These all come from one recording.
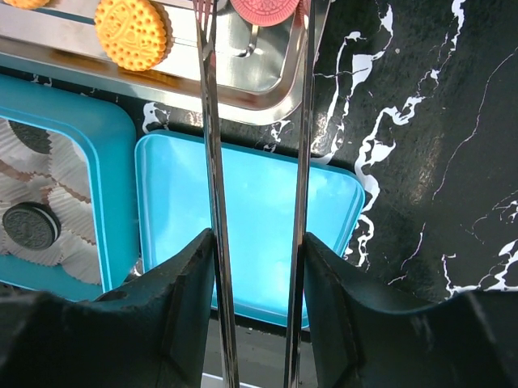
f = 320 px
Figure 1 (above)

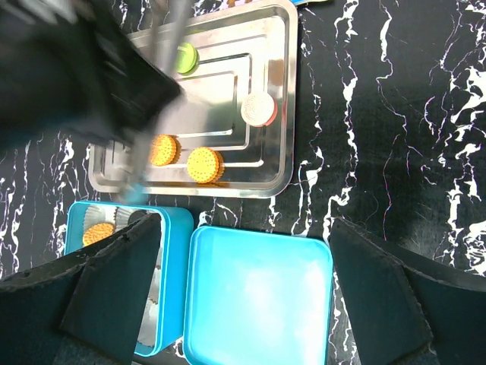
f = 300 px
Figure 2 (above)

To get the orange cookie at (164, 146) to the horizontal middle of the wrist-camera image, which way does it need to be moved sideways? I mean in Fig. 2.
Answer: right
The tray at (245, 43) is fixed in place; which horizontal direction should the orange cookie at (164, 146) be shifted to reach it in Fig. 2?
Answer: right
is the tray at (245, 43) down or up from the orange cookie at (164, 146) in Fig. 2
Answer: up
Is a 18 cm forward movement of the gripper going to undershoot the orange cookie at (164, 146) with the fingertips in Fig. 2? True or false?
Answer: true
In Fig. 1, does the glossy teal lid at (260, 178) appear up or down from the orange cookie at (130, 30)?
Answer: down
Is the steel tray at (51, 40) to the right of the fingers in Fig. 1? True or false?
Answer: false
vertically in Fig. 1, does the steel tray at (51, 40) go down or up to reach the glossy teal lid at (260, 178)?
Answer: down
